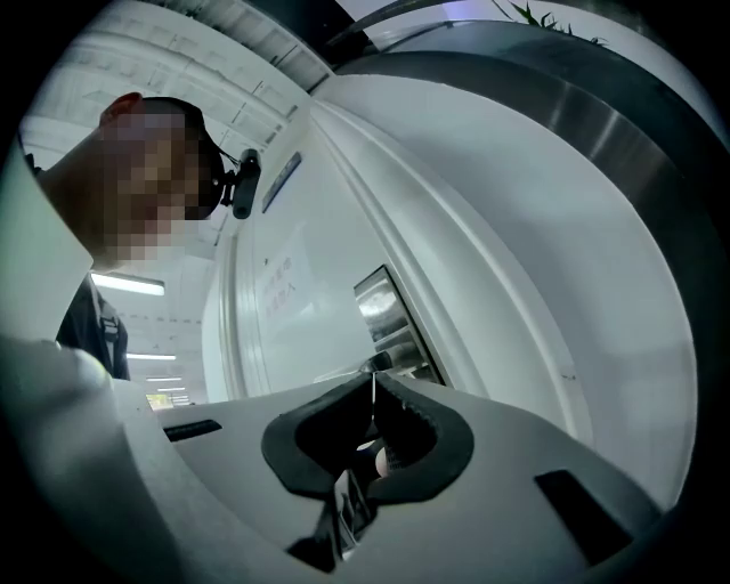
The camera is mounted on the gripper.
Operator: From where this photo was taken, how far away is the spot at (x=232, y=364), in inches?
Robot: Around 21.8 inches.
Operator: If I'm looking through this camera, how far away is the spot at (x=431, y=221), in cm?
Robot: Around 17.8 centimetres.
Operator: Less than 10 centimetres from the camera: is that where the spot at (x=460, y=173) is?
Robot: Nope.
